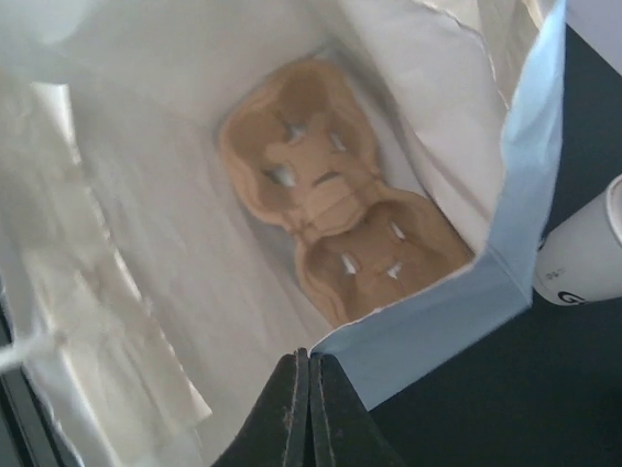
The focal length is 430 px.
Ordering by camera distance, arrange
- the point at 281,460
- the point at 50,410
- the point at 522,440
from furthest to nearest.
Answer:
the point at 522,440 → the point at 50,410 → the point at 281,460

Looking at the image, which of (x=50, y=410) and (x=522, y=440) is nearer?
(x=50, y=410)

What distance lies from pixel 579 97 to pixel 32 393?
61.9 centimetres

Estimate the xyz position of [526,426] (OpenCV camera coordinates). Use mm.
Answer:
(168, 150, 341)

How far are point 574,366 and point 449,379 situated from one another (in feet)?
0.379

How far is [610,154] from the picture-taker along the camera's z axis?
487 millimetres

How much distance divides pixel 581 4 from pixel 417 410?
1.907 feet

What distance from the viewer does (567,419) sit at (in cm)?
35.0

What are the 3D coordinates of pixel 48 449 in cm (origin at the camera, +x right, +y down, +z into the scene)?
(-16.7, 13.8, 26.9)

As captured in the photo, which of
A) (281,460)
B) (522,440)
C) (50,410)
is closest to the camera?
(281,460)

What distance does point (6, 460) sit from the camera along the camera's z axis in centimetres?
26.2

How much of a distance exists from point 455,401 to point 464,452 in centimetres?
3.5

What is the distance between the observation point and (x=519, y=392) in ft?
1.149

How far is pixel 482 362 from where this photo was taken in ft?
1.163

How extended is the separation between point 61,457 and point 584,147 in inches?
22.15

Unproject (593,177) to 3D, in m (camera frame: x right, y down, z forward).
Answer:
(0.302, -0.059, 0.465)

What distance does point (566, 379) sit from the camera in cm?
36.3

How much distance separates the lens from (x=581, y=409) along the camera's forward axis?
356 mm

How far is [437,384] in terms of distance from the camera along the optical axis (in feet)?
1.113

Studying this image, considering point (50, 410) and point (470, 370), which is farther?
point (470, 370)

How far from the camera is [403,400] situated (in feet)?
1.081

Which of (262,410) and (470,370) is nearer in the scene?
(262,410)

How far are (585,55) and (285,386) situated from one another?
2.131ft
